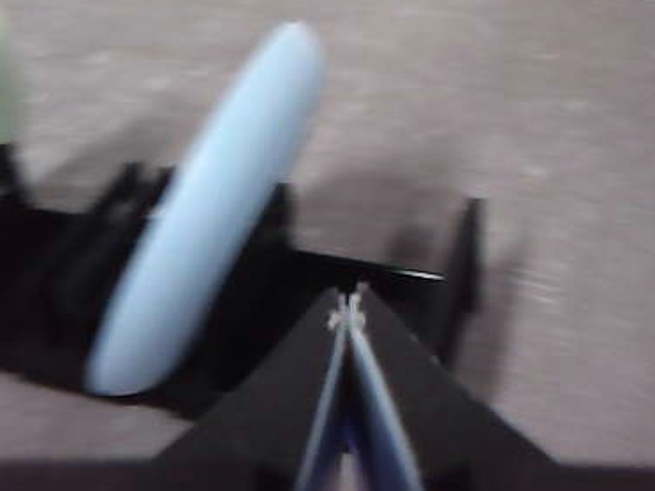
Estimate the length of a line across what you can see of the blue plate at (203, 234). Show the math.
True size ≈ 18.3 cm
Edge pixels: (107, 395), (309, 33)
Size in pixels = sqrt((309 - 107)^2 + (395 - 33)^2) = 415 px
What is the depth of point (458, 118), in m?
0.60
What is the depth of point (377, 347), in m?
0.11
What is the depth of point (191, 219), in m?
0.30
